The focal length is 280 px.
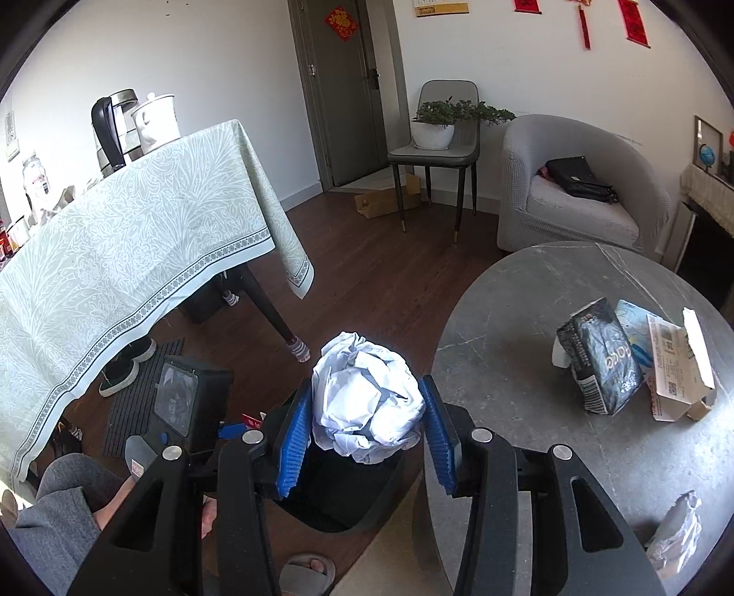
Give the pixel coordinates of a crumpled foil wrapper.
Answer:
(675, 532)

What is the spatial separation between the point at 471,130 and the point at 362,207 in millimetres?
860

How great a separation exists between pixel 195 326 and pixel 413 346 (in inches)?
37.65

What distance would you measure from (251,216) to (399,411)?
509 mm

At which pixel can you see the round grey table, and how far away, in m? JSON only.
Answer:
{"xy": [505, 330], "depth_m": 0.209}

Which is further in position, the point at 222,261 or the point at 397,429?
the point at 222,261

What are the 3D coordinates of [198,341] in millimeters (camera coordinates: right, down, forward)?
(-704, 138, 1029)

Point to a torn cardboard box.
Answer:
(679, 367)

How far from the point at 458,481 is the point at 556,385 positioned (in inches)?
5.84

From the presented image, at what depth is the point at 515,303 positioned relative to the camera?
230 millimetres

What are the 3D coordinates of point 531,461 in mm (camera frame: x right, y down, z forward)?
(49, 46, 65)

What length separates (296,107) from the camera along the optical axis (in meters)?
1.71

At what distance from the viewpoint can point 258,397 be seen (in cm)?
79.6

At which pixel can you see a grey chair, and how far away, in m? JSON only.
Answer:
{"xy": [436, 156], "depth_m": 1.109}

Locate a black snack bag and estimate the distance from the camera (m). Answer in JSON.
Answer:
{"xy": [601, 358], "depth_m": 0.131}

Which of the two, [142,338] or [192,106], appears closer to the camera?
[142,338]

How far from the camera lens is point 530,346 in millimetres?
193

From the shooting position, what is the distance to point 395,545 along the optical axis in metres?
0.45

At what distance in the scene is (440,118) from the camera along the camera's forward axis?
3.251 feet

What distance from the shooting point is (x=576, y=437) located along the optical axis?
5.13 inches

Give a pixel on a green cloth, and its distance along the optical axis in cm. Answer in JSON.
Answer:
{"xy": [138, 247], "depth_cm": 35.2}

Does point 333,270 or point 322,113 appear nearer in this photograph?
point 333,270

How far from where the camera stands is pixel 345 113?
2011mm
